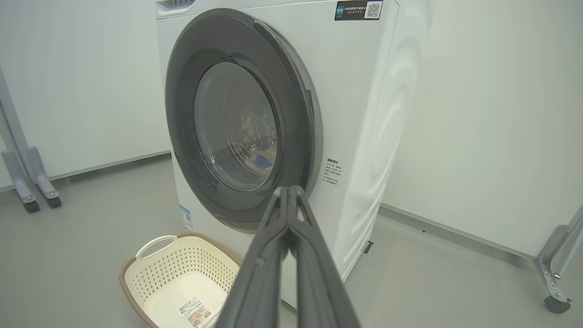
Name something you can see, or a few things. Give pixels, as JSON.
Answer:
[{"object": "dark sticker", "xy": [358, 8]}]

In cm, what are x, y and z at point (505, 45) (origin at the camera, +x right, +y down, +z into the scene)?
(68.3, -36.6, 67.6)

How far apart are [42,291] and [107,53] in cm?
101.6

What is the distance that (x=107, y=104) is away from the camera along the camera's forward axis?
1.109 metres

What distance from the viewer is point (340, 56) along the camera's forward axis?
1.106ft

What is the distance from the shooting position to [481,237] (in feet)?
2.934

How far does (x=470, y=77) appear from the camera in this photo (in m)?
0.740

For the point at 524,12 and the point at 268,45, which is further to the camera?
the point at 524,12

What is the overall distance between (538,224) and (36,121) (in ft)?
6.686

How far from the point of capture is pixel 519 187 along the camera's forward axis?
0.788 m

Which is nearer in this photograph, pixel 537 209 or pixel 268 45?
pixel 268 45

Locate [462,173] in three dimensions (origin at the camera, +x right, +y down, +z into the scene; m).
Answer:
(0.660, 0.045, 0.846)

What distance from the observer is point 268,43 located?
0.343 m

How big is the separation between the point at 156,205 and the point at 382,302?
90.1 cm

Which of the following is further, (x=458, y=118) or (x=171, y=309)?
(x=458, y=118)

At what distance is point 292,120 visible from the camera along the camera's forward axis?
0.366 metres

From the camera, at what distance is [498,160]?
787 mm

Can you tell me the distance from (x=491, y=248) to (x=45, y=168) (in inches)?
76.18
